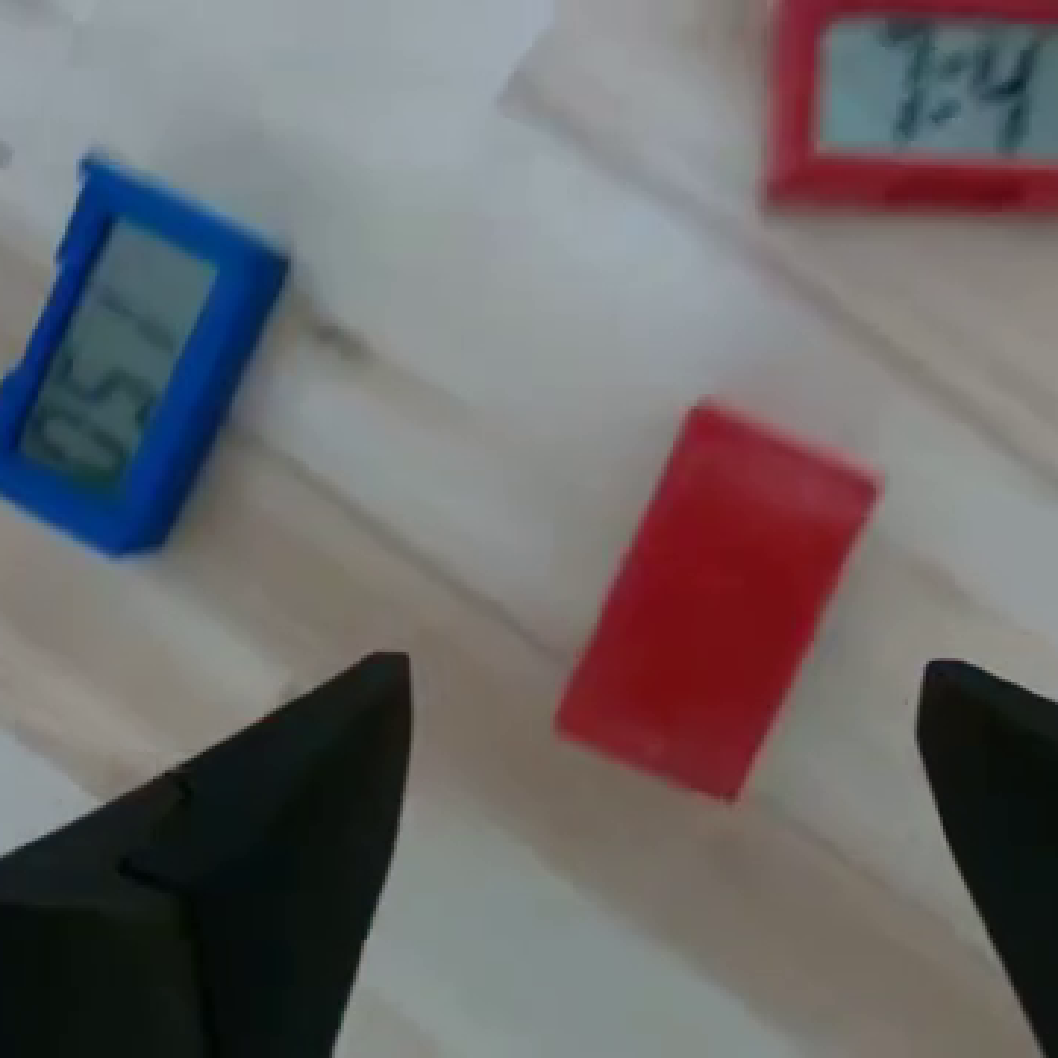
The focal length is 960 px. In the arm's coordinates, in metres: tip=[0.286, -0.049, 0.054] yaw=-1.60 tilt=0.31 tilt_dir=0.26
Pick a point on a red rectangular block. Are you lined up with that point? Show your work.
Red rectangular block: at (718, 598)
Where the gripper would land: (670, 624)
Error right in the picture ≈ 0.008 m
Error up in the picture ≈ 0.004 m
Picture right, in the arm's axes = (cos(yaw), sin(yaw)) = (cos(-1.60), sin(-1.60)) = (-0.029, -1.000)
Picture up, in the arm's axes = (-sin(yaw), cos(yaw)) = (1.000, -0.029)
Move = error right × picture right + error up × picture up = 0.008 × (-0.029, -1.000) + 0.004 × (1.000, -0.029) = (0.004, -0.008) m
Target = tip + move = (0.286, -0.049) + (0.004, -0.008) = (0.290, -0.057) m
Length of the move = √(0.004² + (-0.008)²) = 0.009 m
Lined up (within 0.02 m)? 0.009 < 0.02, so yes
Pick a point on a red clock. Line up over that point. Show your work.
Red clock: at (977, 104)
Where the gripper would land: (670, 624)
Error right in the picture ≈ 0.049 m
Error up in the picture ≈ 0.085 m
Picture right, in the arm's axes = (cos(yaw), sin(yaw)) = (cos(-1.60), sin(-1.60)) = (-0.029, -1.000)
Picture up, in the arm's axes = (-sin(yaw), cos(yaw)) = (1.000, -0.029)
Move = error right × picture right + error up × picture up = 0.049 × (-0.029, -1.000) + 0.085 × (1.000, -0.029) = (0.084, -0.051) m
Target = tip + move = (0.286, -0.049) + (0.084, -0.051) = (0.370, -0.100) m
Length of the move = √(0.084² + (-0.051)²) = 0.098 m
Already lined up (within 0.02 m)? 0.098 ≥ 0.02, so no
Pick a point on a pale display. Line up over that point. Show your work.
Pale display: at (124, 354)
Where the gripper would land: (670, 624)
Error right in the picture ≈ -0.093 m
Error up in the picture ≈ 0.045 m
Picture right, in the arm's axes = (cos(yaw), sin(yaw)) = (cos(-1.60), sin(-1.60)) = (-0.029, -1.000)
Picture up, in the arm's axes = (-sin(yaw), cos(yaw)) = (1.000, -0.029)
Move = error right × picture right + error up × picture up = -0.093 × (-0.029, -1.000) + 0.045 × (1.000, -0.029) = (0.048, 0.092) m
Target = tip + move = (0.286, -0.049) + (0.048, 0.092) = (0.334, 0.043) m
Length of the move = √(0.048² + 0.092²) = 0.104 m
Already lined up (within 0.02 m)? 0.104 ≥ 0.02, so no
